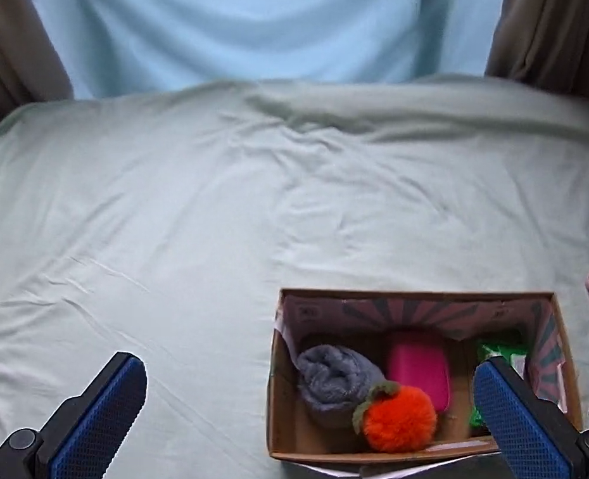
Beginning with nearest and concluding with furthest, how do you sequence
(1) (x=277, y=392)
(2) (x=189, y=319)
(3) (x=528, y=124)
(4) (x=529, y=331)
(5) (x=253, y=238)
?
(1) (x=277, y=392) → (4) (x=529, y=331) → (2) (x=189, y=319) → (5) (x=253, y=238) → (3) (x=528, y=124)

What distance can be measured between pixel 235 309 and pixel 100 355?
202 millimetres

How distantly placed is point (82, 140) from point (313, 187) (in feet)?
1.752

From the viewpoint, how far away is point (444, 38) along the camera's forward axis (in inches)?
34.84

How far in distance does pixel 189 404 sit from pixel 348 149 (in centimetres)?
47.2

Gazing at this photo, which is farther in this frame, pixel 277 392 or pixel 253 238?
pixel 253 238

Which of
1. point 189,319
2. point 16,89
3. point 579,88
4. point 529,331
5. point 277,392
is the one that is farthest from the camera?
point 16,89

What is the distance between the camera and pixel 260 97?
0.737 meters

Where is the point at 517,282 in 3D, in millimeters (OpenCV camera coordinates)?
(314, 60, 487)

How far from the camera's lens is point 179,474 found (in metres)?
0.378

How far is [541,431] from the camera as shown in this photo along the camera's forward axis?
0.222 feet

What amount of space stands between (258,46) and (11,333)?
2.865 feet

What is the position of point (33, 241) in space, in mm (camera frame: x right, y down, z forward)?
(-480, 0, 602)

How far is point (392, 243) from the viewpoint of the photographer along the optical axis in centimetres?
54.5

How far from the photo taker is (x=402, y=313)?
418 millimetres

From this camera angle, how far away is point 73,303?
0.519m

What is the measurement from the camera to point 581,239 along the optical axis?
0.513 m

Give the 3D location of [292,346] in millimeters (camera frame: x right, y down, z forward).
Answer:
(-2, 115, 414)

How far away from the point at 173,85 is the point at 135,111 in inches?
12.05

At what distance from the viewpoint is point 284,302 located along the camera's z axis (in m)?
0.399

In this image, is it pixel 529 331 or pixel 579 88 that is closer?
pixel 529 331

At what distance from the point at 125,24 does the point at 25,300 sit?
2.530 ft
